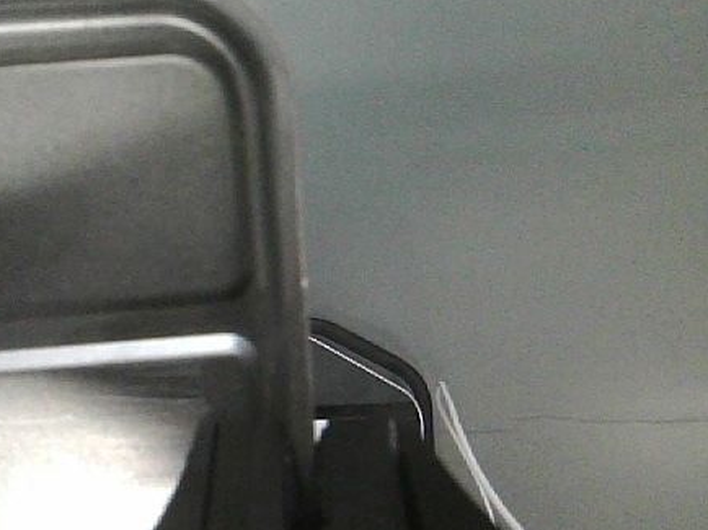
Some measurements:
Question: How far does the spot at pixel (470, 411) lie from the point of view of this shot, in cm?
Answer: 106.3 centimetres

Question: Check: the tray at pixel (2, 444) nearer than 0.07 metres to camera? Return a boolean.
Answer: False

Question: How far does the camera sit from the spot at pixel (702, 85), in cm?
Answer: 97.7 centimetres

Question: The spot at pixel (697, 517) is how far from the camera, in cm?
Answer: 112.7 centimetres

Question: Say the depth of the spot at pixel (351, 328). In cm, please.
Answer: 101.1 centimetres

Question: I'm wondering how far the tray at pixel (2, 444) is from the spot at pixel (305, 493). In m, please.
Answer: 0.057 metres

